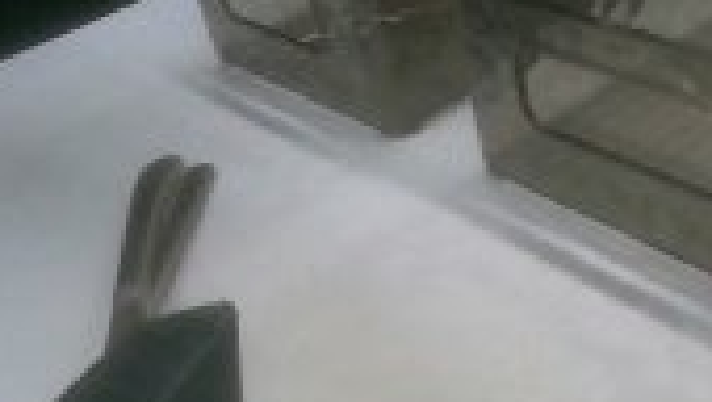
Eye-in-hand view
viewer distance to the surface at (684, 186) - 10.2 inches
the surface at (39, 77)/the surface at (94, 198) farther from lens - The surface at (39, 77)
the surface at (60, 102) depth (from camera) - 19.3 inches
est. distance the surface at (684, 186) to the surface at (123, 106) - 11.7 inches
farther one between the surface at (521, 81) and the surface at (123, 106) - The surface at (123, 106)
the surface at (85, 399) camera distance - 3.1 inches
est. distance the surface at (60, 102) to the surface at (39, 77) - 1.7 inches
